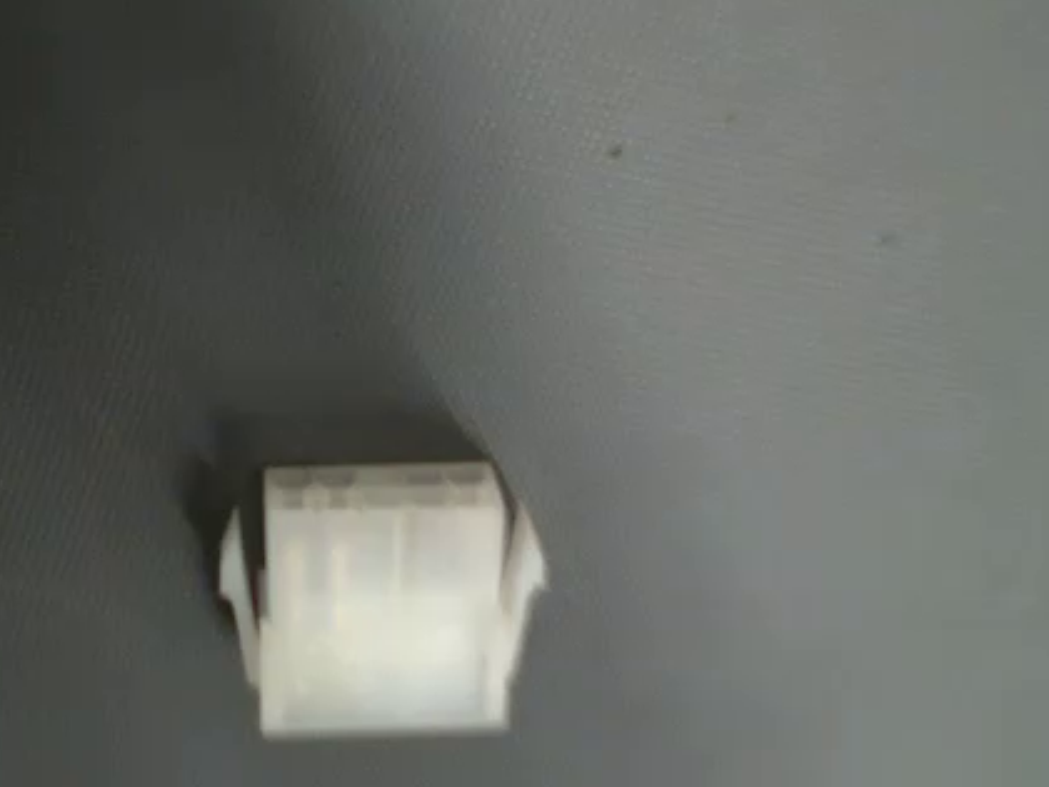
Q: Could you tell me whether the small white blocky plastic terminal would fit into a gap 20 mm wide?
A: no
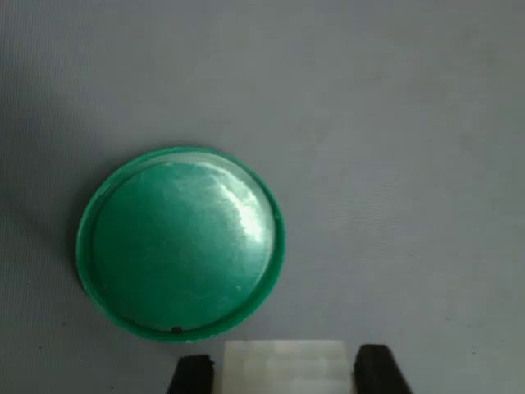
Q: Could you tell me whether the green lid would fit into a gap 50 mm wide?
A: no
